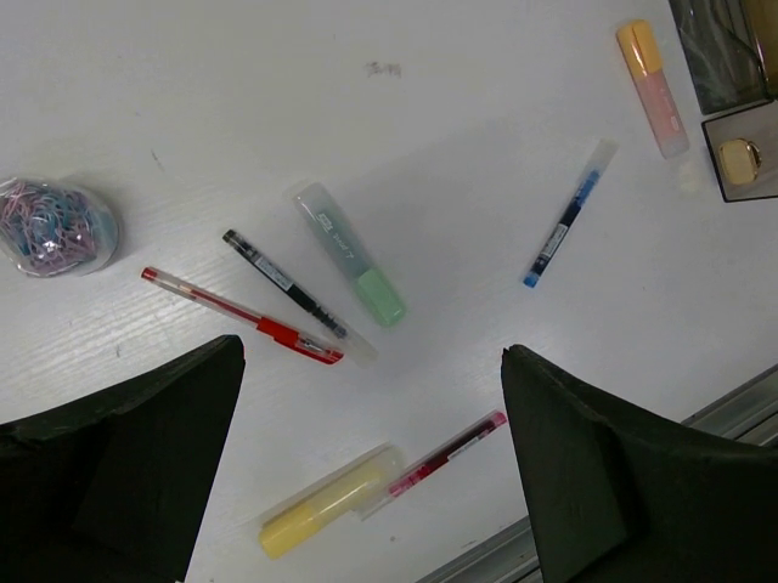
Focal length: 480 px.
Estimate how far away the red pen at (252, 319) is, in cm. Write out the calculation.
Real size ≈ 14.8 cm
Endpoints: (145, 268), (338, 360)
Apparent size = √((338 − 145)² + (360 − 268)²) = 214 px
Depth = focal length × real size / apparent size = 480 × 14.8 / 214 = 33.2 cm
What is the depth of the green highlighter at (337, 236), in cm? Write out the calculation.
Real size ≈ 11.8 cm
Endpoints: (305, 187), (395, 323)
Apparent size = √((395 − 305)² + (323 − 187)²) = 163 px
Depth = focal length × real size / apparent size = 480 × 11.8 / 163 = 34.7 cm
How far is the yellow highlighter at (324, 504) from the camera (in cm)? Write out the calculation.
Real size ≈ 12.1 cm
Endpoints: (260, 543), (402, 458)
Apparent size = √((402 − 260)² + (543 − 458)²) = 165 px
Depth = focal length × real size / apparent size = 480 × 12.1 / 165 = 35.2 cm
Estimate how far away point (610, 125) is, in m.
0.404
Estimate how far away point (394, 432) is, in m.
0.377
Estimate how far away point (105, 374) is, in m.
0.323
